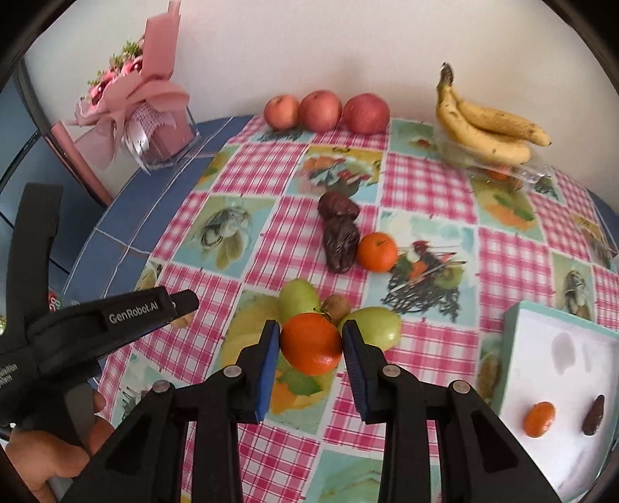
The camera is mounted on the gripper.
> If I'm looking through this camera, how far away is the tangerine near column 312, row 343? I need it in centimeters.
11.6 cm.
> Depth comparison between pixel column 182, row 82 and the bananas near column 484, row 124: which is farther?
Pixel column 182, row 82.
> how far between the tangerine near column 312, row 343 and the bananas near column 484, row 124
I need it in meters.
0.364 m.
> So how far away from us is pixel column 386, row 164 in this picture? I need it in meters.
0.298 m.
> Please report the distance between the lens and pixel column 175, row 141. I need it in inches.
15.3 in.
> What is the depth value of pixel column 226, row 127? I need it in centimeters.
45.0 cm.
